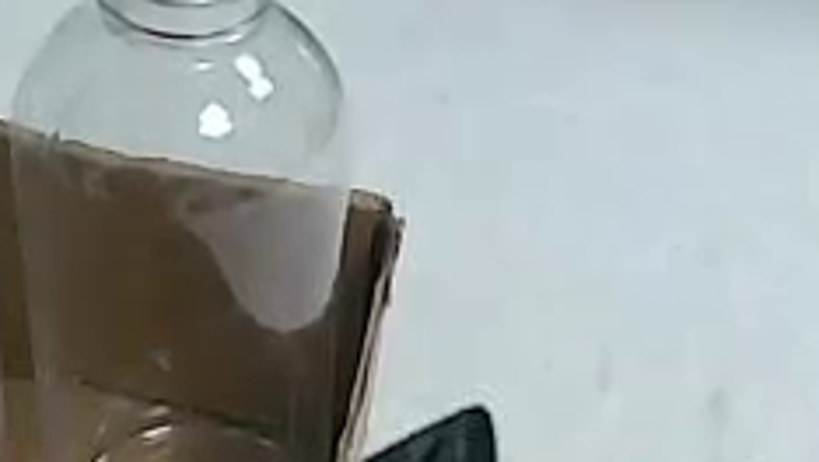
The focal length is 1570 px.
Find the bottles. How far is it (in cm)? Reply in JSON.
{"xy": [173, 236], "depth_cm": 19.6}
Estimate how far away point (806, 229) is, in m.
0.33
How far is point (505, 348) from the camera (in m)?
0.29
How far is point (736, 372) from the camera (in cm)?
29.5
